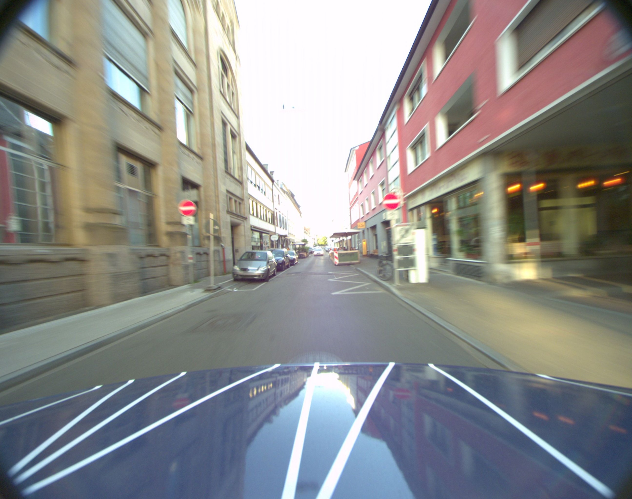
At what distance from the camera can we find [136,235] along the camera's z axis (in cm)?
896

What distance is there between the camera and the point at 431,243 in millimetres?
10479

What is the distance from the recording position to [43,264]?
5398 mm

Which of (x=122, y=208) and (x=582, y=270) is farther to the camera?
(x=122, y=208)

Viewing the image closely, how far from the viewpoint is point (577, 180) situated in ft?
22.3

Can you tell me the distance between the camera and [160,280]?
30.4ft

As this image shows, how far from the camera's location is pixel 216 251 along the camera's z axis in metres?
13.3

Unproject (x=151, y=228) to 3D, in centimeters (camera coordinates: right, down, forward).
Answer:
(-722, -102, 964)

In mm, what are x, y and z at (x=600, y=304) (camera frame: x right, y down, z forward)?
(6053, 1115, 4740)

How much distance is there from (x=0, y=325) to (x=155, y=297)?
11.6ft

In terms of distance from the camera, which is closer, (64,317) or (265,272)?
(64,317)

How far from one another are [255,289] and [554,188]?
13.1 meters

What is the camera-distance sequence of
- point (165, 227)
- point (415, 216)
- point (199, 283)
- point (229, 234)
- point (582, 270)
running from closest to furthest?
point (582, 270) < point (165, 227) < point (199, 283) < point (415, 216) < point (229, 234)

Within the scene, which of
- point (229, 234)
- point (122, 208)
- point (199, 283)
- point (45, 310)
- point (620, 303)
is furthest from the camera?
point (229, 234)

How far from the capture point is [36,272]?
17.5ft

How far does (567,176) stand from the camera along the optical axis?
6.15m

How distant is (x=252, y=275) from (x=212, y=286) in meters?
1.89

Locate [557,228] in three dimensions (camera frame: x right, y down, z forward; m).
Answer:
(7.14, -0.70, 6.58)

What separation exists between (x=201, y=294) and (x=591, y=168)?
1306 cm

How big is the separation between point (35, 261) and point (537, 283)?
13012 millimetres

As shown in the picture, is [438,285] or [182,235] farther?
[182,235]

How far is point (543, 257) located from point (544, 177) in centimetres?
231

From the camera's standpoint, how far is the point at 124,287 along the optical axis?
6.94 metres
